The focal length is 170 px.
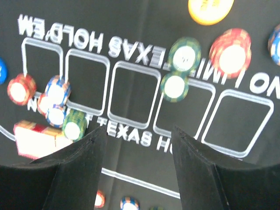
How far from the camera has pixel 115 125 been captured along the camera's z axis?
29.7 cm

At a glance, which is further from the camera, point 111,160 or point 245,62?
point 111,160

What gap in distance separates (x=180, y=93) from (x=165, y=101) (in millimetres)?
26

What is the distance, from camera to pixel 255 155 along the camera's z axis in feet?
0.859

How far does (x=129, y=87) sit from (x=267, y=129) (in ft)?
0.683

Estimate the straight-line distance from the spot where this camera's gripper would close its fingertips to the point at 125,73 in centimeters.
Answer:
12.9

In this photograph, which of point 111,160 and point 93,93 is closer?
point 93,93

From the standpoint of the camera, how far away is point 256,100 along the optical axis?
230mm

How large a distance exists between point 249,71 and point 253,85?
20 mm

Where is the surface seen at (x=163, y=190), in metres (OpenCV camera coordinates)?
(0.044, 0.164, 0.333)

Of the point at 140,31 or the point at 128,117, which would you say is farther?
the point at 128,117

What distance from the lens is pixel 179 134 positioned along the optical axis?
0.398ft

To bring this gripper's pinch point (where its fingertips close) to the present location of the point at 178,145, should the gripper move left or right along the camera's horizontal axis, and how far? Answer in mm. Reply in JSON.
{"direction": "right", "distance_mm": 29}

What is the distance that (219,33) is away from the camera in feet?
0.685

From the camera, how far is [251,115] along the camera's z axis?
239 mm

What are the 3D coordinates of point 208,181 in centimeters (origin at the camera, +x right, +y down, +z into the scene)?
(2.8, 3.1, 6.9)

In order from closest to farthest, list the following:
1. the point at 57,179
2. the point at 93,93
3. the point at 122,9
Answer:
the point at 57,179 < the point at 122,9 < the point at 93,93

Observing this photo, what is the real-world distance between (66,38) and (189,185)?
0.839 feet

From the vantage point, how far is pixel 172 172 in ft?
1.016

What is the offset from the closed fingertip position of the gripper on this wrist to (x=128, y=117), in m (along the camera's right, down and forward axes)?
(-0.018, -0.003, 0.135)

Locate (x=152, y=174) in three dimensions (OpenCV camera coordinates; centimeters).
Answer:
(2.2, 12.8, 32.3)

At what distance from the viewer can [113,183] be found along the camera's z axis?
0.356m

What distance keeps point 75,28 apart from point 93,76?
0.073m

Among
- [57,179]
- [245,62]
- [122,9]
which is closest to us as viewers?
[57,179]

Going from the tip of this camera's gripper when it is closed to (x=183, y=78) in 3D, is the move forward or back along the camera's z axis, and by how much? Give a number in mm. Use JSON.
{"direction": "forward", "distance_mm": 88}

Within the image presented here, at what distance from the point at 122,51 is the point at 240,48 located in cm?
14.8

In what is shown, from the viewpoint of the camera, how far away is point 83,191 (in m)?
0.090
